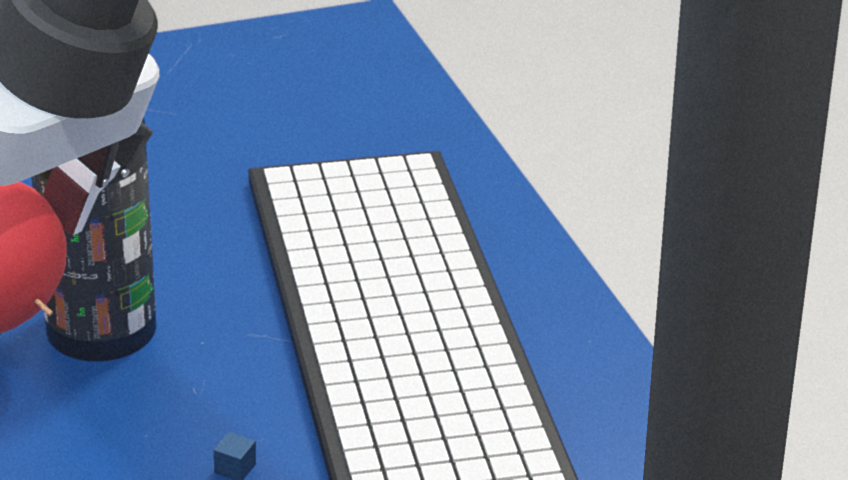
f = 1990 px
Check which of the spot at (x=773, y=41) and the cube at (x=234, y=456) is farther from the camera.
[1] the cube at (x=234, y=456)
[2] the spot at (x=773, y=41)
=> [1]
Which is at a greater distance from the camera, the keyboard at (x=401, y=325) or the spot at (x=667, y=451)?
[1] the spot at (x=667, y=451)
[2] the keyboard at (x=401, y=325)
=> [2]
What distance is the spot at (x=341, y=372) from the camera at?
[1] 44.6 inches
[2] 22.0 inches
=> [1]
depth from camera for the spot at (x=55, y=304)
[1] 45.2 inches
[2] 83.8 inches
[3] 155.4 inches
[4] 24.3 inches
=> [1]
